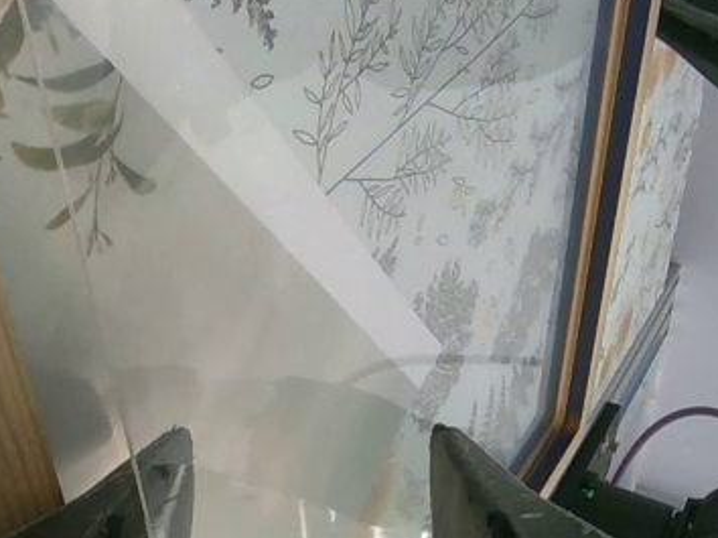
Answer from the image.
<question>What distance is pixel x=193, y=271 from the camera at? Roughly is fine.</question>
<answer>around 6 inches</answer>
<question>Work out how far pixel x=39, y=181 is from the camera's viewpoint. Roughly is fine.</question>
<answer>around 5 inches</answer>
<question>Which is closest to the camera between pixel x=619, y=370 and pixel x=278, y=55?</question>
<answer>pixel x=278, y=55</answer>
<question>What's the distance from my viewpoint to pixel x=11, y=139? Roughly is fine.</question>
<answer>around 4 inches</answer>
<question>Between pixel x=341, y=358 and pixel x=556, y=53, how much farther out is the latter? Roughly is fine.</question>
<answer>around 4 inches</answer>
